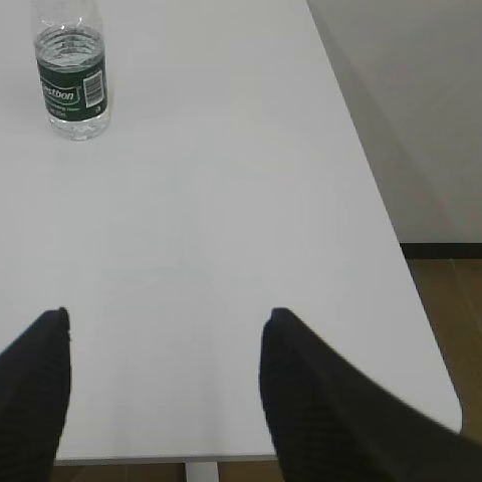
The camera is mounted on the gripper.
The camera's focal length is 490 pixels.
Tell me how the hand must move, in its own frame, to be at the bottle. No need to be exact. 7cm to the left, 2cm up and 31cm forward
